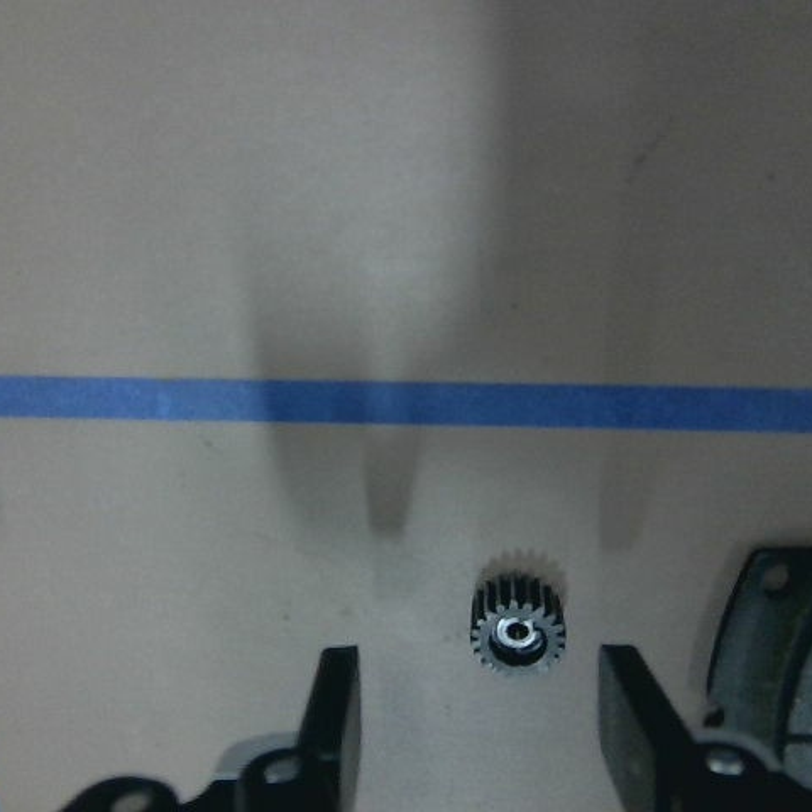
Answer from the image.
| the gear at (516,630) up/down offset (gripper frame) | Up by 4 mm |
| the gear at (516,630) left/right of gripper | Right |
| the gear at (516,630) ahead of fingertips along the approach axis | 23 mm |
